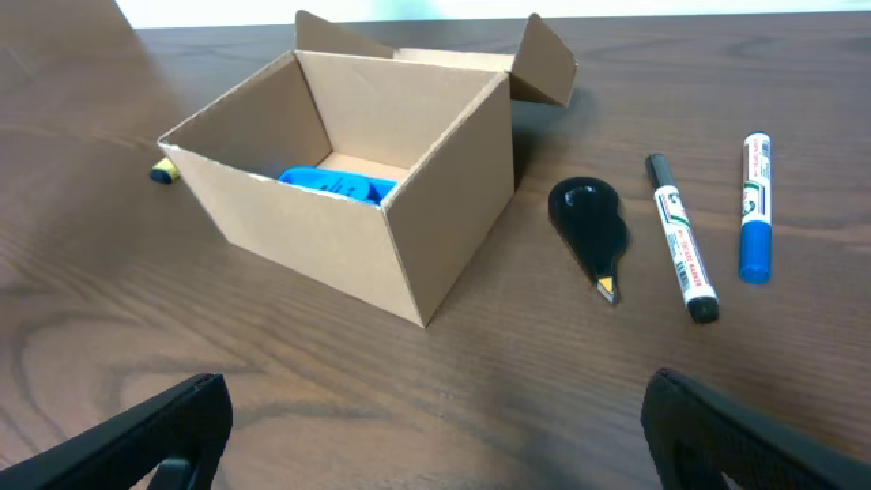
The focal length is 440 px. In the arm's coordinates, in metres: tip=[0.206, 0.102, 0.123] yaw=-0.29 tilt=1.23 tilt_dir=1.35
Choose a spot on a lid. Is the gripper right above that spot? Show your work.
Lid: pixel (542, 66)
Where the gripper would land: below the picture
Error right in the picture ≈ 0.065 m
Error up in the picture ≈ 0.254 m
Picture right, in the arm's axes = (cos(yaw), sin(yaw)) = (cos(-0.29), sin(-0.29)) = (0.958, -0.286)
Picture up, in the arm's axes = (-sin(yaw), cos(yaw)) = (0.286, 0.958)
Move = error right * picture right + error up * picture up = 0.065 * (0.958, -0.286) + 0.254 * (0.286, 0.958) = (0.135, 0.225) m
New position = tip + move = (0.206, 0.102) + (0.135, 0.225) = (0.341, 0.327) m
Length of the move = sqrt(0.135^2 + 0.225^2) = 0.262 m
Lined up (within 0.02 m)? 0.262 >= 0.02, so no
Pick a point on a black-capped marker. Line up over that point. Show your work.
Black-capped marker: pixel (700, 294)
Where the gripper would land: below the picture
Error right in the picture ≈ 0.123 m
Error up in the picture ≈ 0.107 m
Picture right, in the arm's axes = (cos(yaw), sin(yaw)) = (cos(-0.29), sin(-0.29)) = (0.958, -0.286)
Picture up, in the arm's axes = (-sin(yaw), cos(yaw)) = (0.286, 0.958)
Move = error right * picture right + error up * picture up = 0.123 * (0.958, -0.286) + 0.107 * (0.286, 0.958) = (0.148, 0.067) m
New position = tip + move = (0.206, 0.102) + (0.148, 0.067) = (0.354, 0.169) m
Length of the move = sqrt(0.148^2 + 0.067^2) = 0.162 m
Lined up before moving (within 0.02 m)? 0.162 >= 0.02, so no
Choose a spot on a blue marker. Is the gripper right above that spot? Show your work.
Blue marker: pixel (754, 271)
Where the gripper would land: below the picture
Error right in the picture ≈ 0.160 m
Error up in the picture ≈ 0.123 m
Picture right, in the arm's axes = (cos(yaw), sin(yaw)) = (cos(-0.29), sin(-0.29)) = (0.958, -0.286)
Picture up, in the arm's axes = (-sin(yaw), cos(yaw)) = (0.286, 0.958)
Move = error right * picture right + error up * picture up = 0.160 * (0.958, -0.286) + 0.123 * (0.286, 0.958) = (0.188, 0.072) m
New position = tip + move = (0.206, 0.102) + (0.188, 0.072) = (0.394, 0.174) m
Length of the move = sqrt(0.188^2 + 0.072^2) = 0.201 m
Lined up (within 0.02 m)? 0.201 >= 0.02, so no
